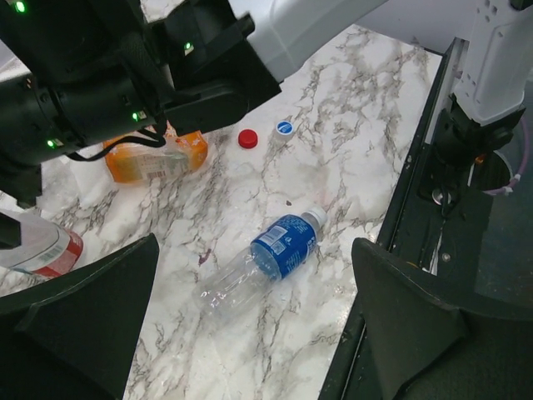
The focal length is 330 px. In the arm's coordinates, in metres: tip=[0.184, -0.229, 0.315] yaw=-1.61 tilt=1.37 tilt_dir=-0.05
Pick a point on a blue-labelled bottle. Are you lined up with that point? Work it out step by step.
Blue-labelled bottle: pixel (286, 245)
Going straight down, the gripper lands at: (252, 331)
Offset right in the image ~ 0.039 m
Offset up in the image ~ 0.092 m
Image right, in the arm's axes = (cos(yaw), sin(yaw)) = (cos(-1.61), sin(-1.61)) = (-0.039, -0.999)
Image up, in the arm's axes = (-sin(yaw), cos(yaw)) = (0.999, -0.039)
Move = offset right * image right + offset up * image up = 0.039 * (-0.039, -0.999) + 0.092 * (0.999, -0.039) = (0.090, -0.043) m
Goal = tip + move = (0.184, -0.229) + (0.090, -0.043) = (0.274, -0.272) m
Length of the move = sqrt(0.090**2 + (-0.043)**2) = 0.100 m
Lined up (within 0.02 m)? 0.100 >= 0.02, so no
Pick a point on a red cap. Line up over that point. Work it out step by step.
Red cap: pixel (246, 137)
Going straight down, the gripper lands at: (252, 331)
Offset right in the image ~ -0.016 m
Offset up in the image ~ 0.297 m
Image right, in the arm's axes = (cos(yaw), sin(yaw)) = (cos(-1.61), sin(-1.61)) = (-0.039, -0.999)
Image up, in the arm's axes = (-sin(yaw), cos(yaw)) = (0.999, -0.039)
Move = offset right * image right + offset up * image up = -0.016 * (-0.039, -0.999) + 0.297 * (0.999, -0.039) = (0.297, 0.004) m
Goal = tip + move = (0.184, -0.229) + (0.297, 0.004) = (0.481, -0.225) m
Length of the move = sqrt(0.297**2 + 0.004**2) = 0.297 m
Lined up to begin with (within 0.02 m)? 0.297 >= 0.02, so no
